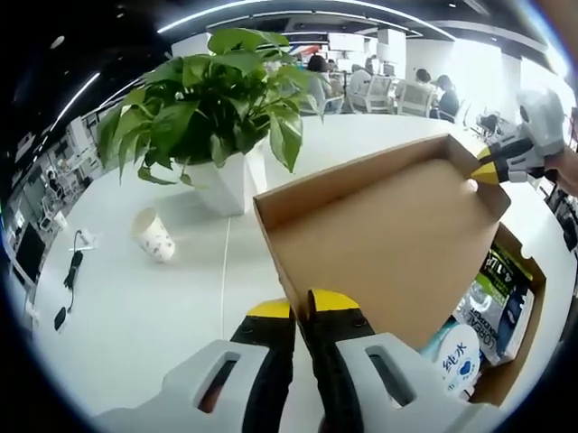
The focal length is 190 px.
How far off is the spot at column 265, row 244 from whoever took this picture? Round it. about 29 centimetres
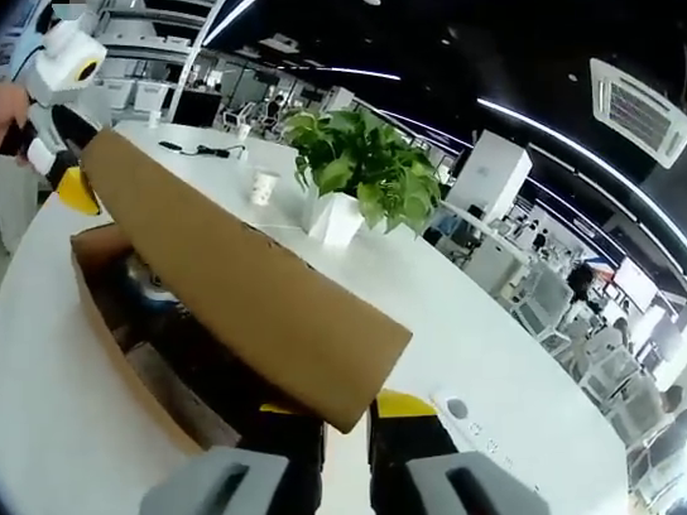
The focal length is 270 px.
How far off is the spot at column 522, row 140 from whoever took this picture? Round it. about 418 centimetres
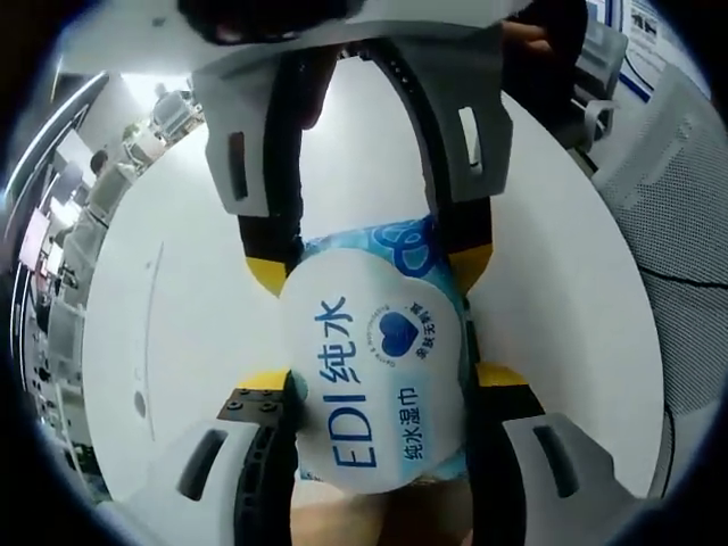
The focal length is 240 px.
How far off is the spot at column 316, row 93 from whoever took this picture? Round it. about 8 centimetres
